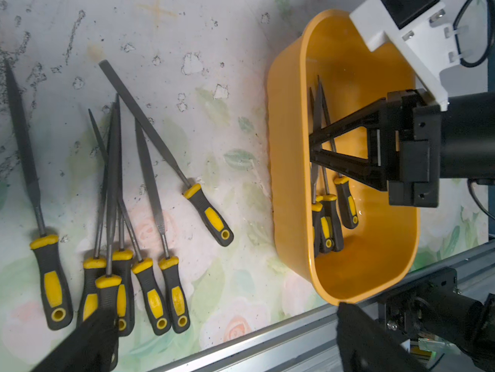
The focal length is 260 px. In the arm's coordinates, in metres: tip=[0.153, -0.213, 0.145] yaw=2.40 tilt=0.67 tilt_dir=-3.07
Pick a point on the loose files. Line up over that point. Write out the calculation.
Loose files: at (121, 235)
Where the gripper would land: (149, 223)
Gap right in the image ≈ -0.022 m
Gap up in the image ≈ -0.006 m
Image right, in the arm's axes = (cos(yaw), sin(yaw)) = (cos(2.40), sin(2.40)) = (-0.737, 0.675)
Image up, in the arm's axes = (-sin(yaw), cos(yaw)) = (-0.675, -0.737)
Move = gap right × image right + gap up × image up = -0.022 × (-0.737, 0.675) + (-0.006) × (-0.675, -0.737) = (0.020, -0.010) m
Goal = tip + move = (0.153, -0.213) + (0.020, -0.010) = (0.173, -0.223) m
Length of the move = √(0.020² + (-0.010)²) = 0.022 m
Lined up already (within 0.02 m)? 0.022 ≥ 0.02, so no
